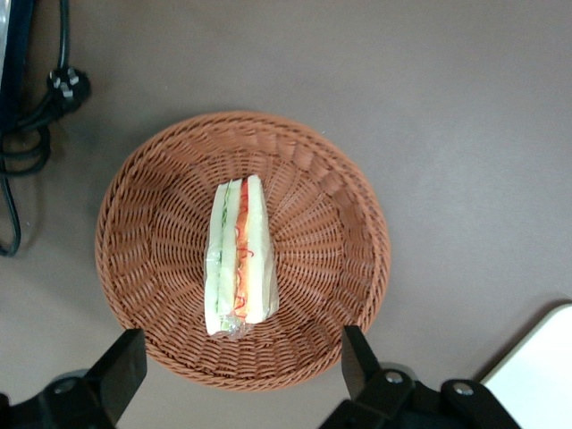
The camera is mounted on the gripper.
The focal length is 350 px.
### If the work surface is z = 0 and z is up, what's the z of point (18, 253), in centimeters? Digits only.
0

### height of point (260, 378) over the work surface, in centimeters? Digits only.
5

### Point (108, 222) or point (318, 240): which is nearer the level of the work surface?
point (318, 240)

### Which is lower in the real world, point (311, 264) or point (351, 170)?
point (311, 264)

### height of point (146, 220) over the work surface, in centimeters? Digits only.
2

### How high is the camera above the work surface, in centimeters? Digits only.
38

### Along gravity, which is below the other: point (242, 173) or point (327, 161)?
point (242, 173)

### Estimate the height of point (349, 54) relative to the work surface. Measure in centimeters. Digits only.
0

